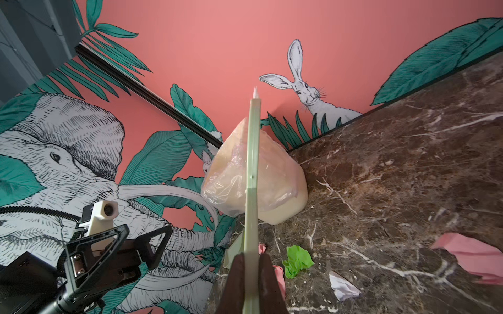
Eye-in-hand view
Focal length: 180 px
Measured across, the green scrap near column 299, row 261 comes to 71 millimeters.
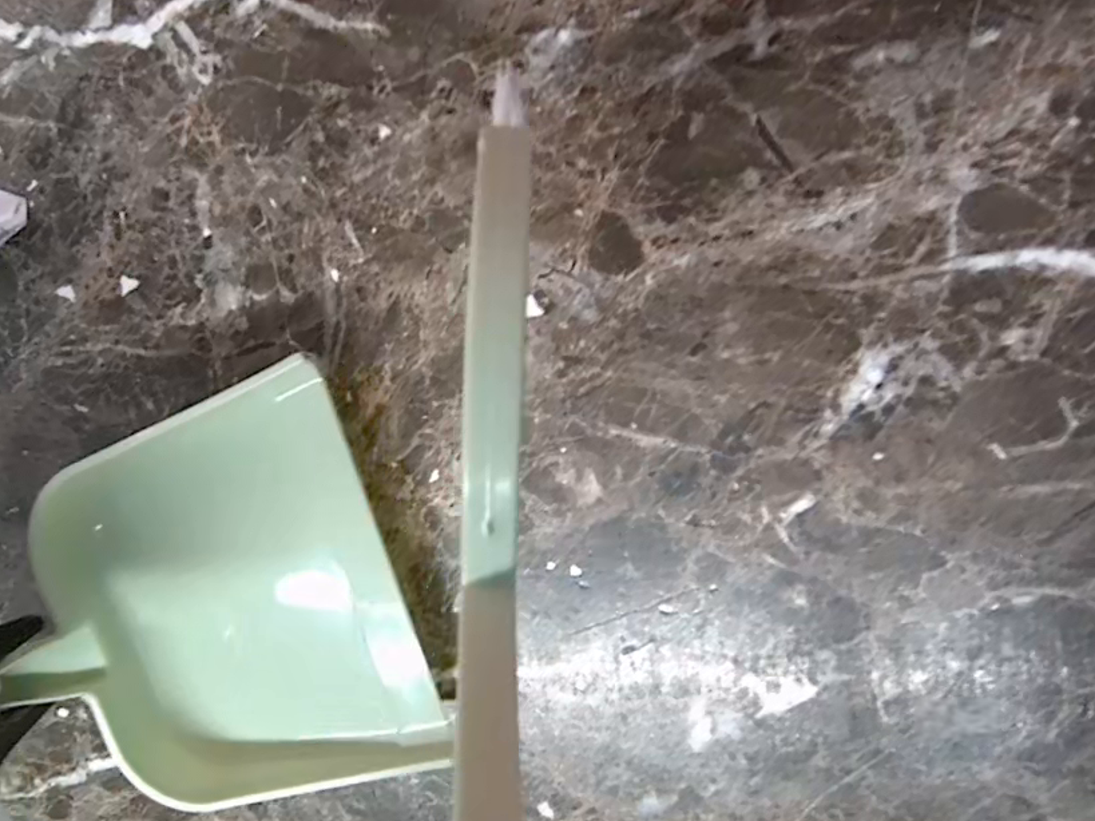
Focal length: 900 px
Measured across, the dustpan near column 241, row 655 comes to 149 millimeters.
